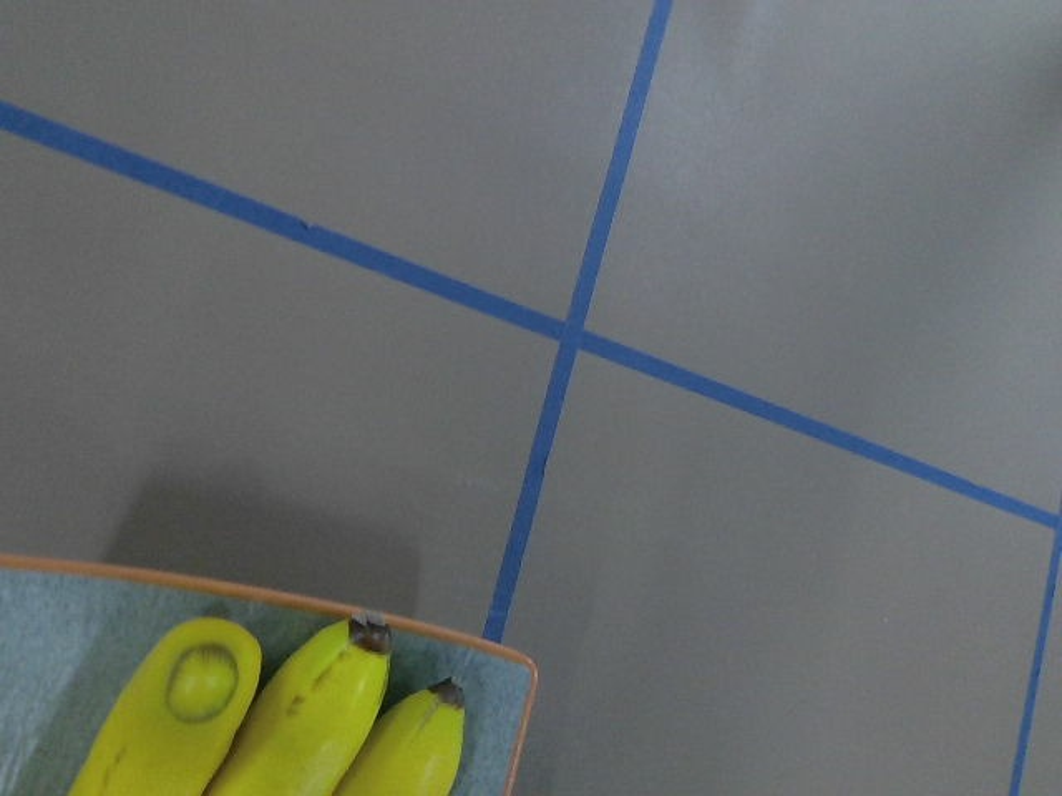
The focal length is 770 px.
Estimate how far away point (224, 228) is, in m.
0.320
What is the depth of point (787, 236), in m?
0.440
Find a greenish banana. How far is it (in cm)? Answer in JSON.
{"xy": [307, 722], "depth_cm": 25.5}
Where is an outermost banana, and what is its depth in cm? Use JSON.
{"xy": [163, 738], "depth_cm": 23.9}
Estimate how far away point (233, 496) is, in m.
0.322
